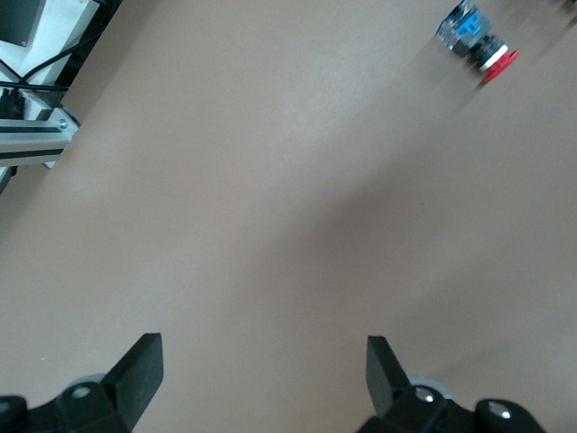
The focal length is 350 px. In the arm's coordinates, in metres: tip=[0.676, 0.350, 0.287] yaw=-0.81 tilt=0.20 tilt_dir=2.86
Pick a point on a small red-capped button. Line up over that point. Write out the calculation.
Small red-capped button: at (480, 44)
Spot straight below the gripper: (318, 216)
Error right in the image ≈ 0.164 m
Error up in the image ≈ 0.187 m
Image right, in the arm's axes = (cos(yaw), sin(yaw)) = (cos(-0.81), sin(-0.81)) = (0.689, -0.724)
Image up, in the arm's axes = (-sin(yaw), cos(yaw)) = (0.724, 0.689)
Move = error right * image right + error up * image up = 0.164 * (0.689, -0.724) + 0.187 * (0.724, 0.689) = (0.248, 0.010) m
Target = tip + move = (0.676, 0.350) + (0.248, 0.010) = (0.924, 0.360) m
Length of the move = sqrt(0.248^2 + 0.010^2) = 0.248 m
Lined up before moving (within 0.02 m)? 0.248 >= 0.02, so no
